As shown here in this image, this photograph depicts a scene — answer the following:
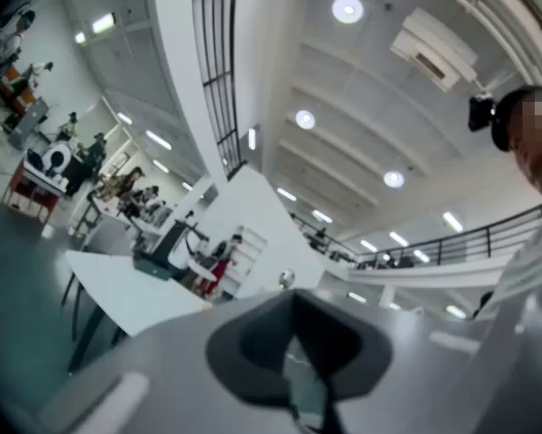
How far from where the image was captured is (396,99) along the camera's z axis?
259.4cm

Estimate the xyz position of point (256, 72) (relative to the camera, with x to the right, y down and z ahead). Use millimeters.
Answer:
(-436, -3339, 2821)

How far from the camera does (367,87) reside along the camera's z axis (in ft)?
9.363

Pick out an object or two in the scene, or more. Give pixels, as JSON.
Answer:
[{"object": "box", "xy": [157, 263]}]

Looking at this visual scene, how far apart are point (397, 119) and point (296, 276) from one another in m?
5.286

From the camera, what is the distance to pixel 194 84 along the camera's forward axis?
5.785 feet

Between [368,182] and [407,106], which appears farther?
[368,182]

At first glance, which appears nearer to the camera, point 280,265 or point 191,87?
point 191,87

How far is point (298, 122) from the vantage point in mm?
3756

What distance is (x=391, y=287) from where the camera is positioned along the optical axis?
3.227 metres

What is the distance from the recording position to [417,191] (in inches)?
148.76

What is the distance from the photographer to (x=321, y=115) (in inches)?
178.90

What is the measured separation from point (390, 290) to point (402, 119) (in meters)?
4.748

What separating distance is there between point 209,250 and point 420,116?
6.656m

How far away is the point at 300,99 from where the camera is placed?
14.558 ft

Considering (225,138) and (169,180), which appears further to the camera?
(169,180)

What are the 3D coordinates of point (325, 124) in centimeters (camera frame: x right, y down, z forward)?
(185.6, -327.5, 475.1)

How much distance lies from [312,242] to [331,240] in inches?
35.32
